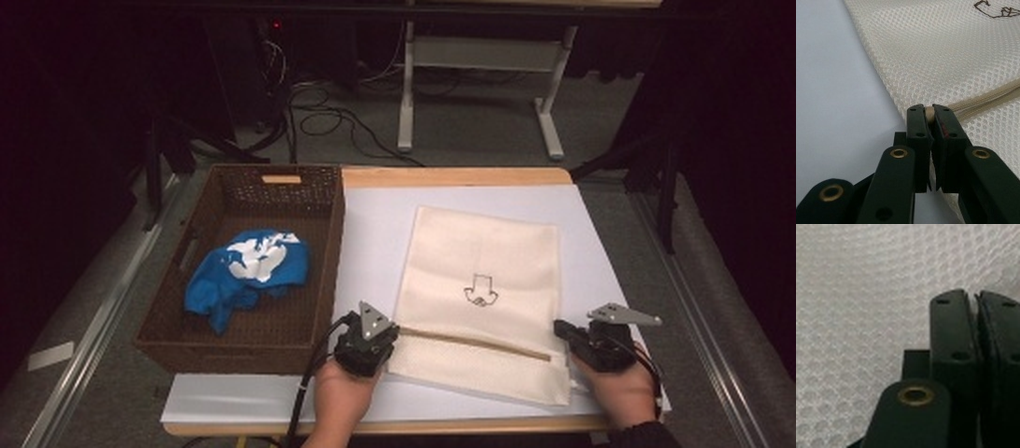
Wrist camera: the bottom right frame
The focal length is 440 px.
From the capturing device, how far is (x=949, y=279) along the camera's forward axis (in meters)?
0.113

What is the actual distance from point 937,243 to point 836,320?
37 mm

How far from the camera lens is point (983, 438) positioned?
81 millimetres

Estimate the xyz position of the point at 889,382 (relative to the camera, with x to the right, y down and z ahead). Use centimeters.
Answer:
(-0.4, 1.0, 9.6)

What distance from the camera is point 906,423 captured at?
0.065 meters

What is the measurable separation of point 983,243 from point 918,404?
62 mm

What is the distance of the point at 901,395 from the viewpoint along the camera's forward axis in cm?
7.2

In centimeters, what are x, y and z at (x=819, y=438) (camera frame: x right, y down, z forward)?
(-1.8, 2.1, 9.1)

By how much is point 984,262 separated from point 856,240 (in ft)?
0.138

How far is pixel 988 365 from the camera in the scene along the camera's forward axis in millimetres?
79

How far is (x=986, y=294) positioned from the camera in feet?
0.318

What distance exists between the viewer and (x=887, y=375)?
98 millimetres

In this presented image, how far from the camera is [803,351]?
0.102 metres

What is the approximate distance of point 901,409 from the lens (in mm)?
69

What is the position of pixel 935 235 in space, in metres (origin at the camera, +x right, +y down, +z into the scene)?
(0.008, -0.029, 0.124)

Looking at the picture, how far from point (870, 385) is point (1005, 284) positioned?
0.134 feet
